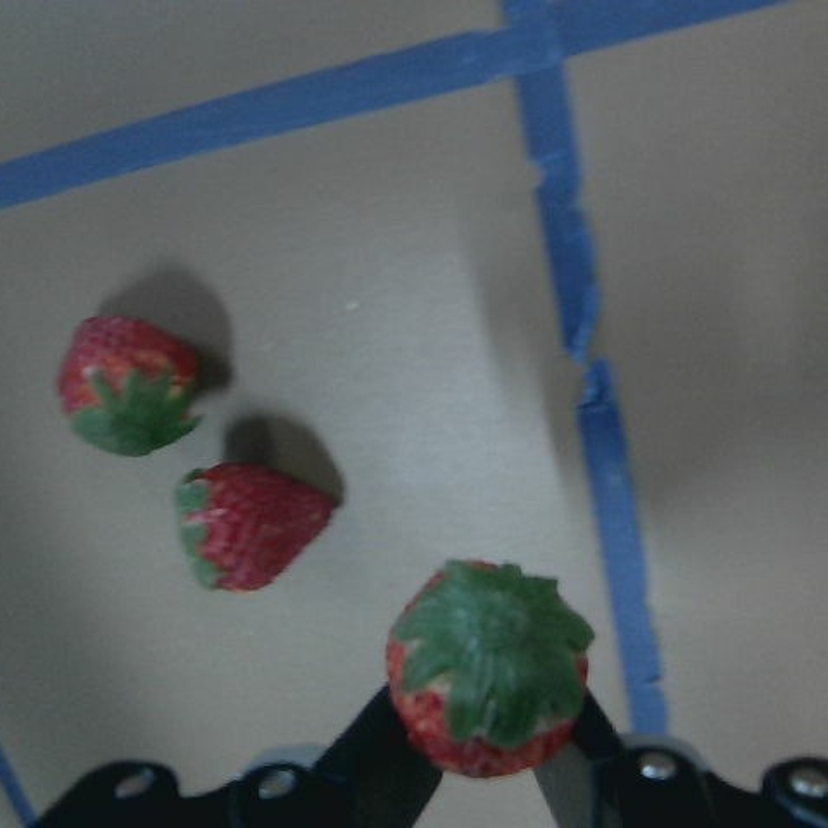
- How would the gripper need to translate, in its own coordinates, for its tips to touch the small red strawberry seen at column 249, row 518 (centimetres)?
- Left 5.2 cm, then up 3.2 cm, then forward 2.8 cm
